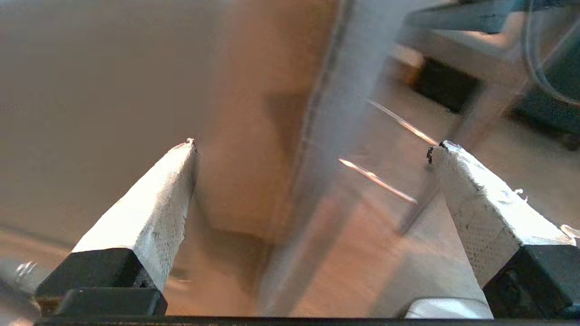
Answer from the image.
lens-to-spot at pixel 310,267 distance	84.4 centimetres
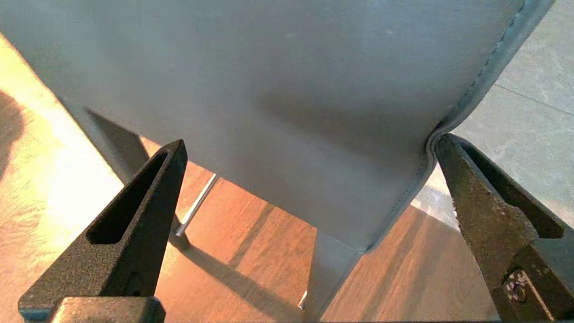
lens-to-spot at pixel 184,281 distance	72.9 centimetres
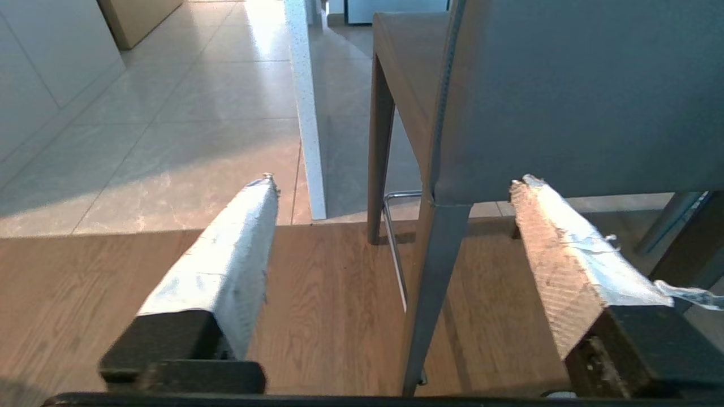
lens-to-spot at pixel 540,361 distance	76.4 centimetres
